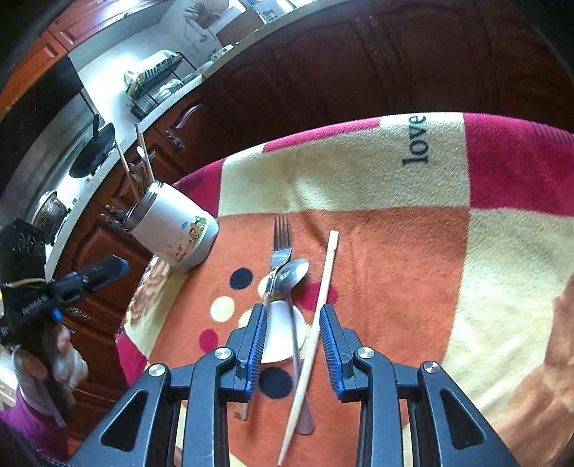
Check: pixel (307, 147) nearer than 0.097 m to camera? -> No.
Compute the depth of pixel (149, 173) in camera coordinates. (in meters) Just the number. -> 0.254
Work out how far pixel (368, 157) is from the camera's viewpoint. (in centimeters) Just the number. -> 19.0
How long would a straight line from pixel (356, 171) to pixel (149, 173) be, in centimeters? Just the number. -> 27.2
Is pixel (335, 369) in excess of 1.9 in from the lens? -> Yes.
